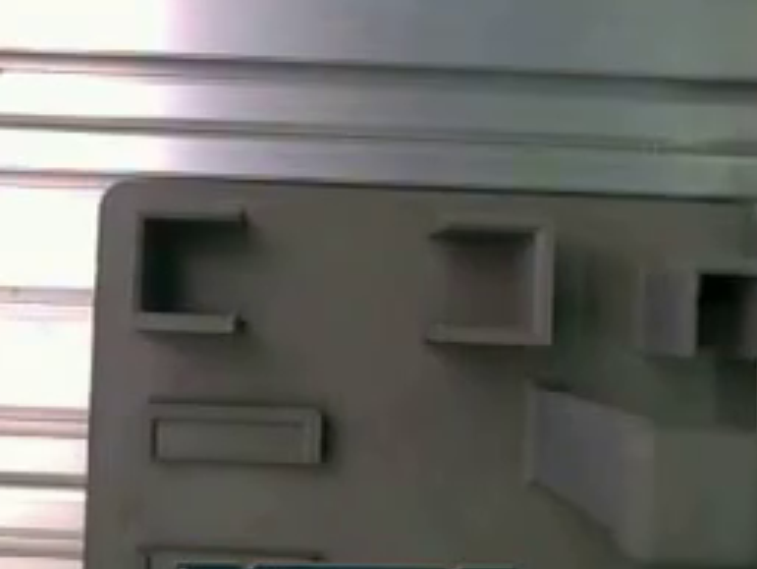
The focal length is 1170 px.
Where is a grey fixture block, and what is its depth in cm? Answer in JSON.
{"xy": [678, 493], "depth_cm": 24.2}
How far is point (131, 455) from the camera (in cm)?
38.0
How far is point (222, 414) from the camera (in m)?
0.37
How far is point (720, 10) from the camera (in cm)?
39.2
